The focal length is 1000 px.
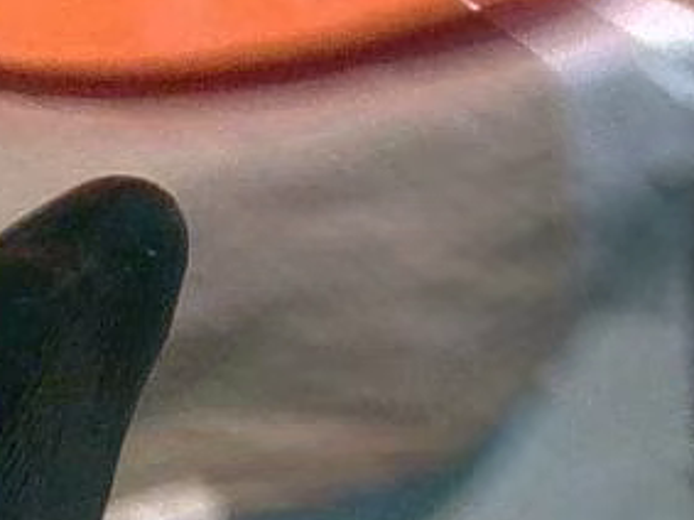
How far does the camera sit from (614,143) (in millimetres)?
223

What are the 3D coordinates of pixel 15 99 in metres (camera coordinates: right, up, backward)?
(-0.077, 0.038, -0.237)

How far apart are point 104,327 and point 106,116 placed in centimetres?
14.8

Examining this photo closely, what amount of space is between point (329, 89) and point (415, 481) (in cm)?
12.9

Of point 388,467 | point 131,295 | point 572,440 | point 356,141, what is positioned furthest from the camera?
point 572,440

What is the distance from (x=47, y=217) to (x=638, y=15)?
174mm

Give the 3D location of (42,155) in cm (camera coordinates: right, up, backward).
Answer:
(-6.3, 2.2, -21.2)

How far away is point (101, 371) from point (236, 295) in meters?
0.131

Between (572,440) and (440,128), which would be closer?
(440,128)

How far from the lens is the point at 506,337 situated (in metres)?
0.242

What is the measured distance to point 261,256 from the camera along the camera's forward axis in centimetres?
21.0

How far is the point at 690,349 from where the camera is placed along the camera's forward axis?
0.972 ft

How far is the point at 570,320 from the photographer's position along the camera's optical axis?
25.4cm

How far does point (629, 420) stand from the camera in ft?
1.004

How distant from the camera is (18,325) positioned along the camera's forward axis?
71 millimetres

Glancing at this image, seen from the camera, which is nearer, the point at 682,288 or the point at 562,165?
the point at 562,165

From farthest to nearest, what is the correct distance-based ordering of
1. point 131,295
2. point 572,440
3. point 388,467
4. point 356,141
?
point 572,440 → point 388,467 → point 356,141 → point 131,295

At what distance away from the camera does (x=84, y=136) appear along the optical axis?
216 mm

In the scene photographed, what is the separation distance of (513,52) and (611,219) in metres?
0.047

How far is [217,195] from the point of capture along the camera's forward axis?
0.660 ft

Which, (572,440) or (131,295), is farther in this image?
(572,440)

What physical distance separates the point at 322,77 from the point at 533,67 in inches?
1.82

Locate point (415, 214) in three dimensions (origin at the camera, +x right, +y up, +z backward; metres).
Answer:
(0.015, 0.010, -0.215)
